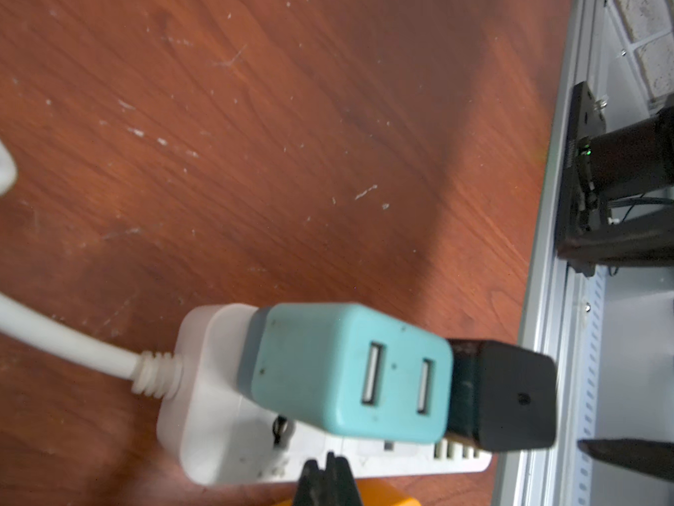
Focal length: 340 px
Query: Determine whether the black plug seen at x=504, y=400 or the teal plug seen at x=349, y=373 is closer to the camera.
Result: the teal plug
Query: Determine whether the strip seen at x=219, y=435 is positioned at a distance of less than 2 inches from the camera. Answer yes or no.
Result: no
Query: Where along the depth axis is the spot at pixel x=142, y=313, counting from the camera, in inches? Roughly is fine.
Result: about 4 inches
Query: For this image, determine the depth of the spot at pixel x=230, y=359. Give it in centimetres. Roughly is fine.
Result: about 10 centimetres
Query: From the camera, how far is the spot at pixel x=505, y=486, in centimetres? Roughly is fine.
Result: about 24 centimetres
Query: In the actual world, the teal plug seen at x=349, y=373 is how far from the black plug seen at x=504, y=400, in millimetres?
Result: about 49 millimetres
